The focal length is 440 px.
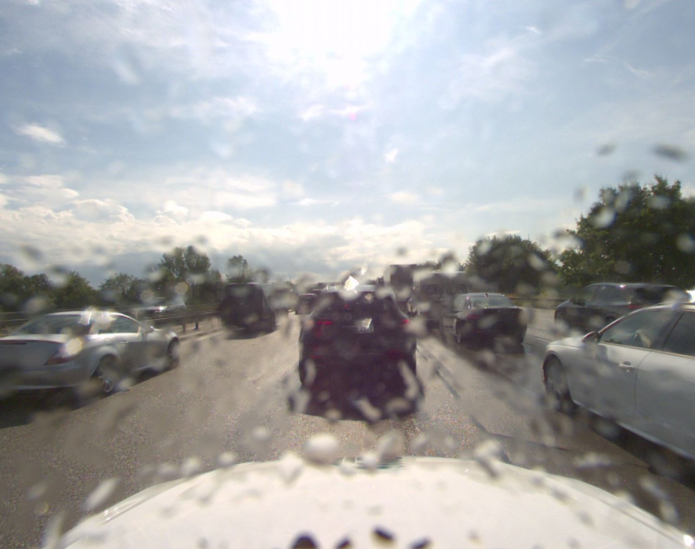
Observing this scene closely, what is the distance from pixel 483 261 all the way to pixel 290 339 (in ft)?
162

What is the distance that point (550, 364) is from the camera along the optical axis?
5615mm

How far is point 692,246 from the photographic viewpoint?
27203 mm

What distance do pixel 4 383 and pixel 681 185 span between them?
35.7m

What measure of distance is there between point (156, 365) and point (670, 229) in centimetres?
3092

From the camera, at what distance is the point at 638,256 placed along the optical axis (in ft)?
97.1

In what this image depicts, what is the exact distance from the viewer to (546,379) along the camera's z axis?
5.76 m

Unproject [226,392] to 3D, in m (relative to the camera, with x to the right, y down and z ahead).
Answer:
(-1.88, 1.82, 6.87)

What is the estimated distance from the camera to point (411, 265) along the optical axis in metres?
42.0

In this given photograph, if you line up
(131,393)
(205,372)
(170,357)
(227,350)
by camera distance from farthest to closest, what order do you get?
(227,350) → (170,357) → (205,372) → (131,393)

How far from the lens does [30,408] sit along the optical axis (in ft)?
20.1

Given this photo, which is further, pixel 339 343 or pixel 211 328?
pixel 211 328

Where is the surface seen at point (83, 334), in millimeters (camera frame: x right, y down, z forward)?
(-3912, 886, 6650)

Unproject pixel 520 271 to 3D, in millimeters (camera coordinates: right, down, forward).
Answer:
(19842, -261, 50019)

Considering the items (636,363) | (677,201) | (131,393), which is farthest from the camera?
(677,201)

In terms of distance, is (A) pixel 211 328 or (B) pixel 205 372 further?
(A) pixel 211 328

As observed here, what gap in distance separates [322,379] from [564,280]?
126 ft

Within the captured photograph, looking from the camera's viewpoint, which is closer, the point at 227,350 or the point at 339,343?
the point at 339,343

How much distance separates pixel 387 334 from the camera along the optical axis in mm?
6423

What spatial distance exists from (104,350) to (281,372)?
3.04m

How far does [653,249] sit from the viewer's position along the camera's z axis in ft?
97.8

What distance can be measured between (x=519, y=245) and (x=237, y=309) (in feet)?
146

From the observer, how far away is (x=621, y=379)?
13.3ft
